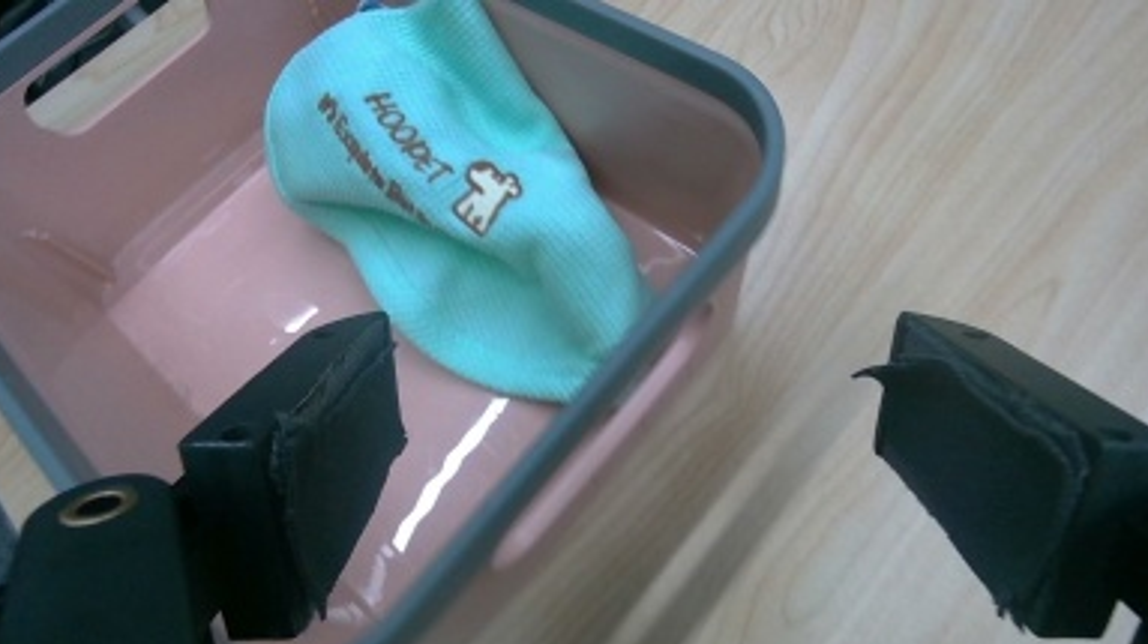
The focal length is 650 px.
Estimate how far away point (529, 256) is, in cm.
21.2
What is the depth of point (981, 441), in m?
0.08
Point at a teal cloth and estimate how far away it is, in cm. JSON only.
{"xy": [424, 160], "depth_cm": 21.9}
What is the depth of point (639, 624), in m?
0.20
